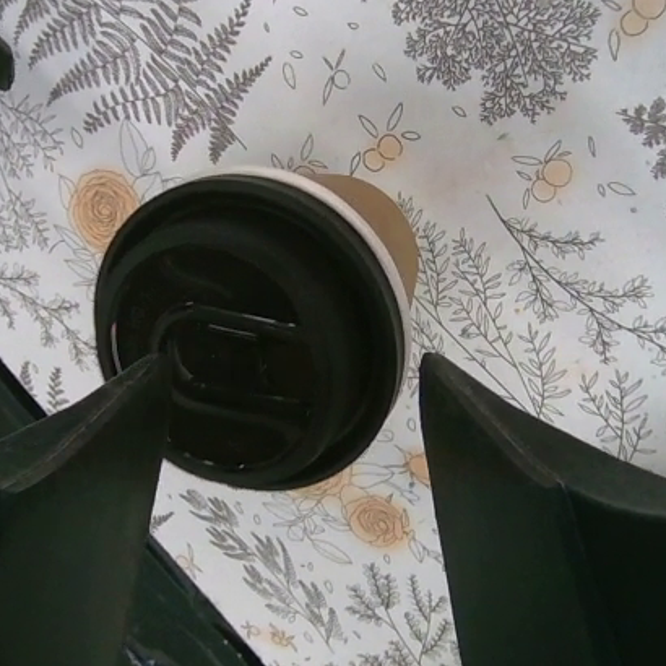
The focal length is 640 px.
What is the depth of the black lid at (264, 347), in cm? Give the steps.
True size ≈ 8.6 cm
Edges: (152, 200), (352, 461)
Size in the image = √((352 − 152)² + (461 − 200)²) = 329 px
Distance = focal length × true size / size in the image = 640 × 8.6 / 329 = 16.7 cm
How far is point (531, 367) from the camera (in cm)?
24.8
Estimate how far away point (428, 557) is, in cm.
28.9
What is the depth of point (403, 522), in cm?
28.7
